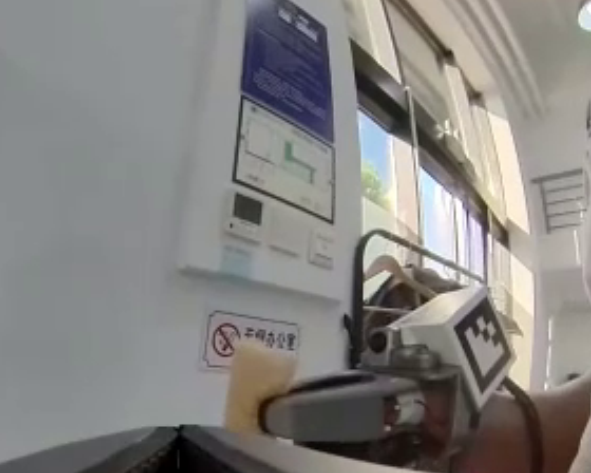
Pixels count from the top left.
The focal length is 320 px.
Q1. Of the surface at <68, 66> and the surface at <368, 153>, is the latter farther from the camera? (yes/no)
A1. Yes.

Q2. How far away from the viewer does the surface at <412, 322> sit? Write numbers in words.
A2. Eleven inches.

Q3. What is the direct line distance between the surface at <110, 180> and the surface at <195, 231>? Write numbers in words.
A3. Seven inches.

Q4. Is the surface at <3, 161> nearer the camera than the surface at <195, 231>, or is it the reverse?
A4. The surface at <3, 161>.

